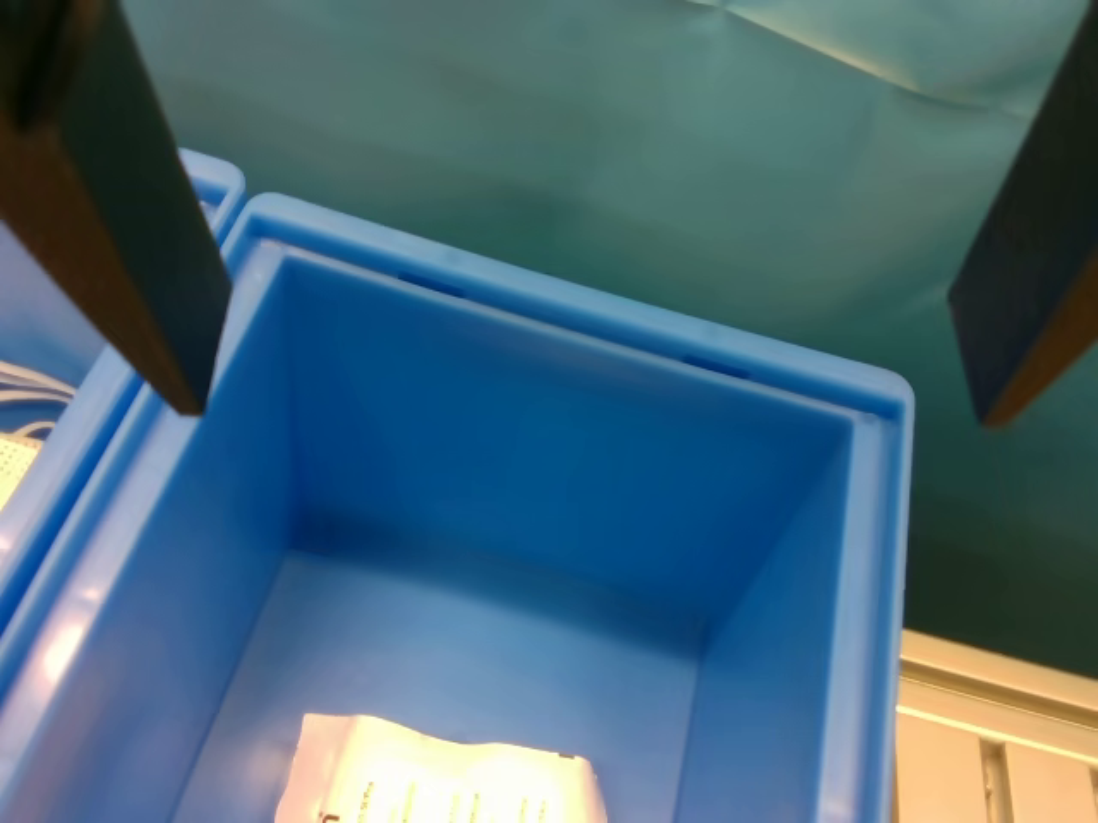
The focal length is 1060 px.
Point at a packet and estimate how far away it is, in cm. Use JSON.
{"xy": [450, 775], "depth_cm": 29.5}
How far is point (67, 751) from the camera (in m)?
0.189
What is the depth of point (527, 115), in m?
0.355
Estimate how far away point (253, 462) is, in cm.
25.3
